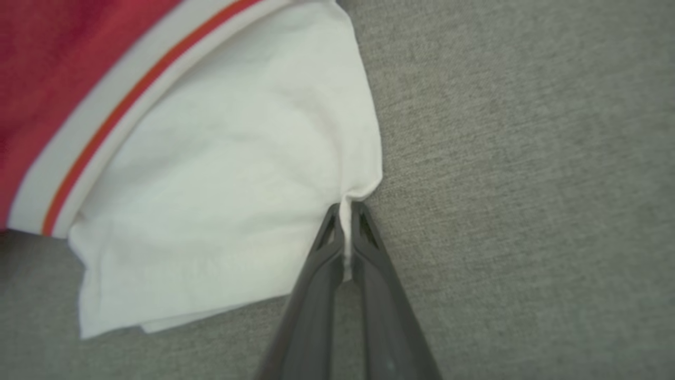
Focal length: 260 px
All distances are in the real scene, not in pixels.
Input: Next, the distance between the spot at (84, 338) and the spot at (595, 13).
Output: 24.0 centimeters
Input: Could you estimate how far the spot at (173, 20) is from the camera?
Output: It's roughly 8.5 centimeters from the lens.
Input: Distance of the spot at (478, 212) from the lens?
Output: 8.5 centimeters.
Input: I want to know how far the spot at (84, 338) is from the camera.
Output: 10.2 centimeters from the camera.
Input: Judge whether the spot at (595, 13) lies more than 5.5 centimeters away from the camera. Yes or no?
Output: Yes.
